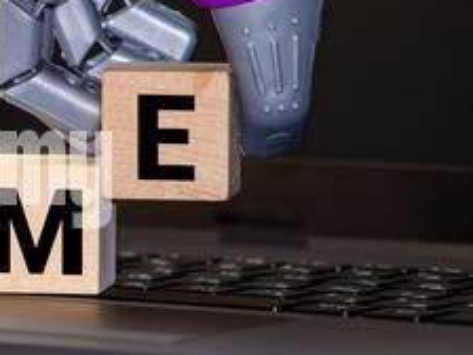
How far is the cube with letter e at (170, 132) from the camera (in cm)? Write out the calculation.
Edge pixels: (99, 134), (239, 134)
True span ~ 3.2 cm
Apparent span = 239 - 99 = 140 px
Focal length ~ 3710 px
Depth = focal length * true span / apparent span = 3710 * 3.2 / 140 = 84.8 cm
